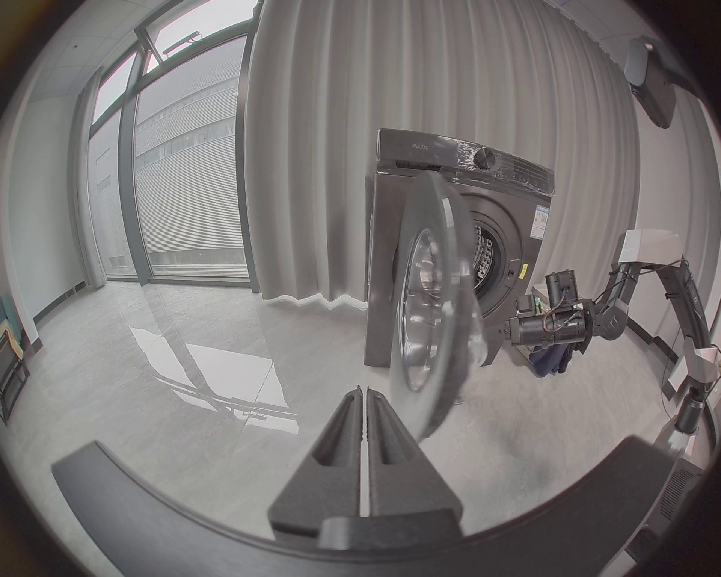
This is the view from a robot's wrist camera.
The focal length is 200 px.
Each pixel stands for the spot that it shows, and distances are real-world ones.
<question>How far apart, point to point, are point <311, 157> and point <216, 404>?</question>
<answer>1.209 m</answer>
<question>So how far away from us is point <371, 308> in this picture?</question>
<answer>0.655 m</answer>
<question>I want to know how far point <297, 294> is from the camera.</question>
<answer>1.207 m</answer>
<question>Quick check: how far is point <371, 308> from point <297, 294>?</question>
<answer>0.704 m</answer>
